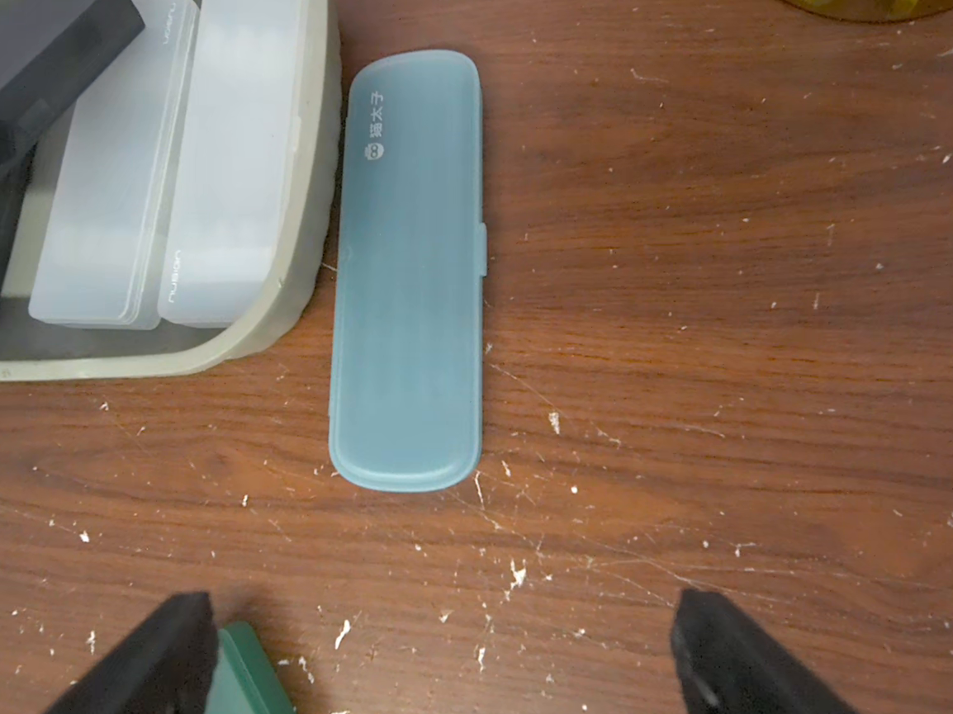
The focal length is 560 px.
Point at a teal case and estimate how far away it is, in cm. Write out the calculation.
Pixel: (405, 277)
Endpoints: (404, 492), (417, 51)
Size in pixels = sqrt((417 - 404)^2 + (492 - 51)^2) = 441 px
Actual size ≈ 21.9 cm
Depth = focal length * actual size / size in pixels = 560 * 21.9 / 441 = 27.8 cm
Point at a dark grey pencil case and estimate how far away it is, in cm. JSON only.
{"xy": [49, 61], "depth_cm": 32.4}
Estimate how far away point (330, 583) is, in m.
0.28
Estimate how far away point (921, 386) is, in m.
0.24
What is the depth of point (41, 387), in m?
0.34
